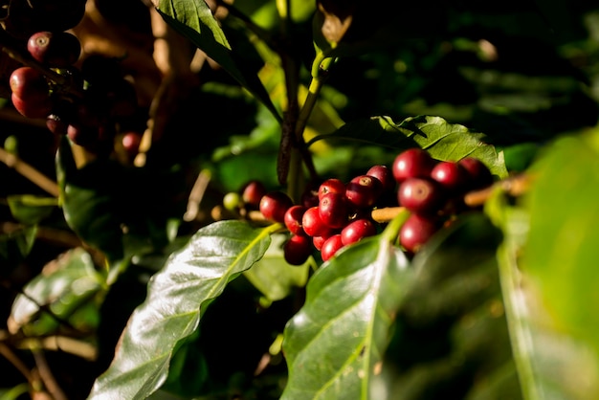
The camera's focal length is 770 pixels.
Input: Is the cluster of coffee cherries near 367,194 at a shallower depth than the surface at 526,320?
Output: nope
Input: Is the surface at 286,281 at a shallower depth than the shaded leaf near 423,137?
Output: nope
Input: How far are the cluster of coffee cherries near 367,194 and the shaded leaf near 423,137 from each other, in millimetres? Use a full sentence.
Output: The estimated distance from the shaded leaf near 423,137 to the cluster of coffee cherries near 367,194 is 40 millimetres.
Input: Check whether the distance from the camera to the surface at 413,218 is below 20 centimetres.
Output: nope
